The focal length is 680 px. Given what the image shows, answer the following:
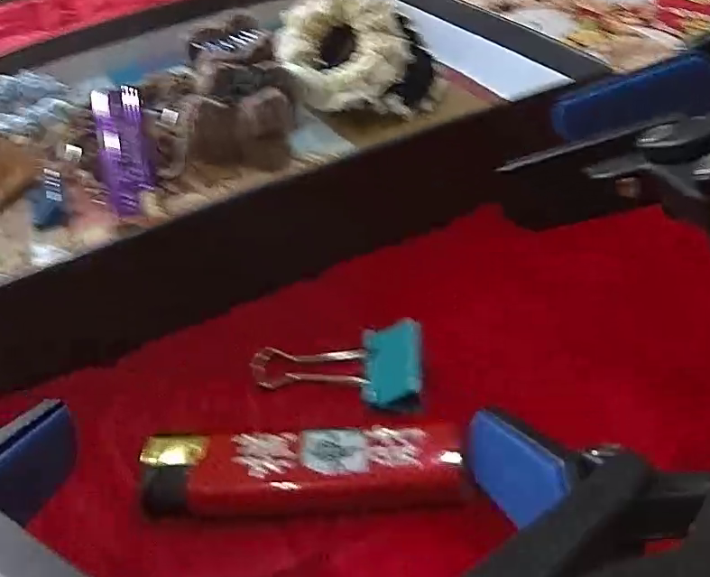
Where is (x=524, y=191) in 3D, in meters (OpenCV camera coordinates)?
(0.045, -0.025, 0.172)

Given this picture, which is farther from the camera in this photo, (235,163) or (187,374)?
(235,163)

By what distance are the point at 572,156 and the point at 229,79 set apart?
171 millimetres

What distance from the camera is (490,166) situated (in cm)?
24.6

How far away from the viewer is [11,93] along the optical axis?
0.301 m

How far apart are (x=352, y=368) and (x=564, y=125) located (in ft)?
0.316

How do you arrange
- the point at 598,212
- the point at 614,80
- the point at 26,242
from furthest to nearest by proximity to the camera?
the point at 26,242
the point at 614,80
the point at 598,212

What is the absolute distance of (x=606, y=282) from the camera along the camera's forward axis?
0.224 m

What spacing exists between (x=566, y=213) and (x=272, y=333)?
0.098 m

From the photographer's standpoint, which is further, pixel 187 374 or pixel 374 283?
pixel 374 283

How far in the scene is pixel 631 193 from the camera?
148mm

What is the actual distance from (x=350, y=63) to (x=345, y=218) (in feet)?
0.351

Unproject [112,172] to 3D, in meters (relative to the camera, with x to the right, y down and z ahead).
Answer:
(-0.093, -0.044, 0.245)

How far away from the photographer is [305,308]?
220 millimetres

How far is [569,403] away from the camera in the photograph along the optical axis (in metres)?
0.188

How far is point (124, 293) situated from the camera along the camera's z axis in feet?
0.631

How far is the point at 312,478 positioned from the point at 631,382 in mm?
101

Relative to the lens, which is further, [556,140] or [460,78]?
[460,78]

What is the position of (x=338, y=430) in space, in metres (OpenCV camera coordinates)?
(-0.004, 0.037, 0.172)

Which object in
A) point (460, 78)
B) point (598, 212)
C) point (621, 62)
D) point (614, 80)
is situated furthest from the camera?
point (621, 62)

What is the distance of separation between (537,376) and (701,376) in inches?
2.15

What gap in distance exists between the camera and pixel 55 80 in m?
0.309

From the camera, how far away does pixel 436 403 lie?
0.624 feet
